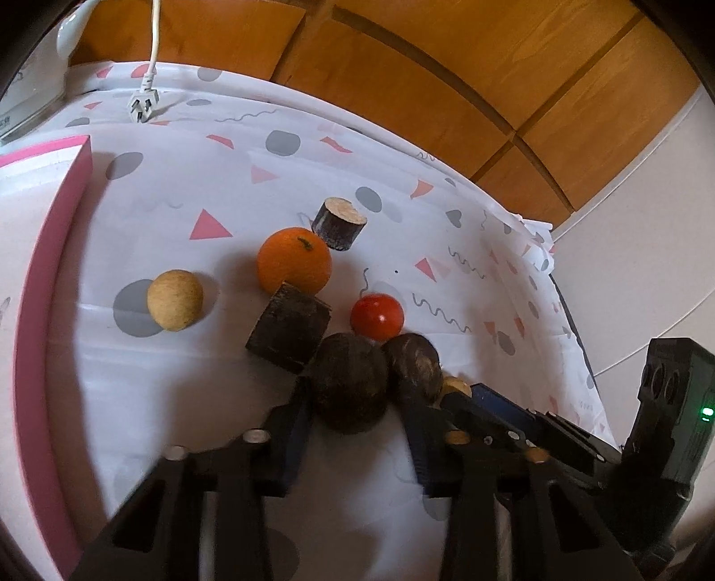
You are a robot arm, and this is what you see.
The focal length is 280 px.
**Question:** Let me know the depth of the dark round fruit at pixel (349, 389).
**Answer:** 4.1 in

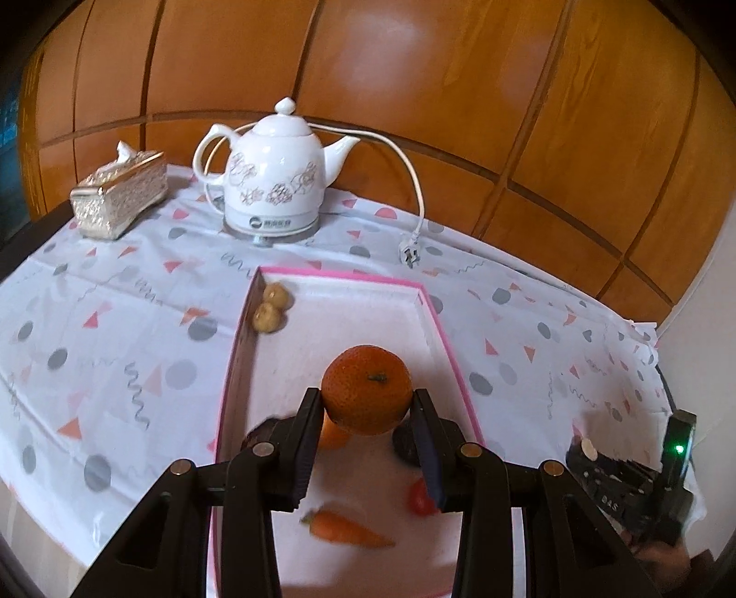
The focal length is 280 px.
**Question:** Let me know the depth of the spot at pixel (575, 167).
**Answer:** 14.0 in

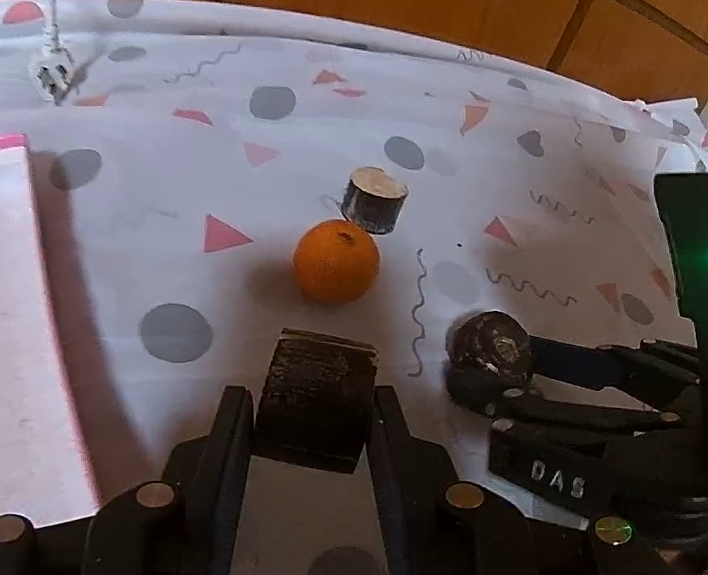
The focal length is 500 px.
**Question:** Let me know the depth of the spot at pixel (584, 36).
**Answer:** 19.8 in

